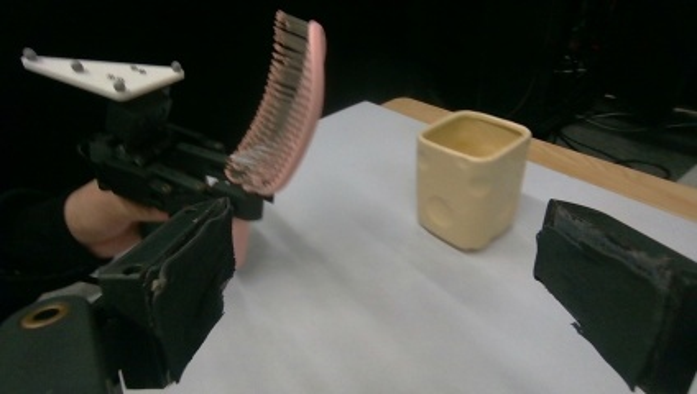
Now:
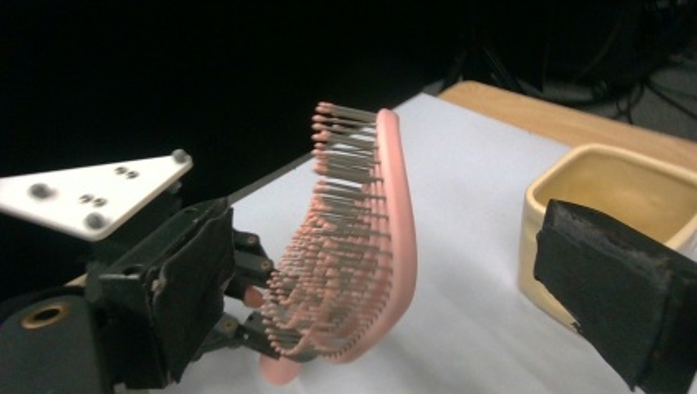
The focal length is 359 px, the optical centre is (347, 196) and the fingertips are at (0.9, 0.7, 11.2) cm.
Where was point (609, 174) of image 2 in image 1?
[477, 133]
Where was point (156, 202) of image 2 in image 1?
[155, 95]
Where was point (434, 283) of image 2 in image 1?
[357, 220]
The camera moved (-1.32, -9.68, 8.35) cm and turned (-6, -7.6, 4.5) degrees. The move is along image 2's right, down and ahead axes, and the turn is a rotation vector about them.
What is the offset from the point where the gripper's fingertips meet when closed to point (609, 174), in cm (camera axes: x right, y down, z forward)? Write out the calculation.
In image 1: (477, 133)
Lens distortion: small
With the camera's turn undone = (477, 133) rotated by (6, 7.6, -4.5) degrees = (531, 75)
Disparity in y = 75 - 174 = -99 px
Pixels from centre = 75 - 196 = -121 px
Depth = (focal length * move down - pixels from centre * move ahead) / disparity = (359 * (-9.68) - (-121) * 8.35) / (-99) = (-3475.12 - (-1010.35)) / (-99) = -2464.77 / (-99) = 24.9 cm
Right of the camera = (x - centre x) * depth / focal length = (609 - 347) * 24.9 / 359 = 18.2 cm
Down from the camera = (y - centre y) * depth / focal length = (174 - 196) * 24.9 / 359 = -1.5 cm
From the fingertips = (right, down, depth) - fingertips = (18.2, -1.5, 24.9) - (0.9, 0.7, 11.2) = (17.3, -2.2, 13.7) cm
Would the fingertips close on that exact spot? no
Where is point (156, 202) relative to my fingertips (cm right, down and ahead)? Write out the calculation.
In image 1: (155, 95)
Lens distortion: small
With the camera's turn undone = (155, 95) rotated by (6, 7.6, -4.5) degrees = (199, 74)
Disparity in y = 74 - 202 = -128 px
Pixels from centre = 74 - 196 = -122 px
Depth = (focal length * move down - pixels from centre * move ahead) / disparity = (359 * (-9.68) - (-122) * 8.35) / (-128) = (-3475.12 - (-1018.7)) / (-128) = -2456.42 / (-128) = 19.2 cm
Right of the camera = (x - centre x) * depth / focal length = (156 - 347) * 19.2 / 359 = -10.2 cm
Down from the camera = (y - centre y) * depth / focal length = (202 - 196) * 19.2 / 359 = 0.3 cm
From the fingertips = (right, down, depth) - fingertips = (-10.2, 0.3, 19.2) - (0.9, 0.7, 11.2) = (-11.1, -0.4, 8.0) cm
Would the fingertips close on that exact spot? no
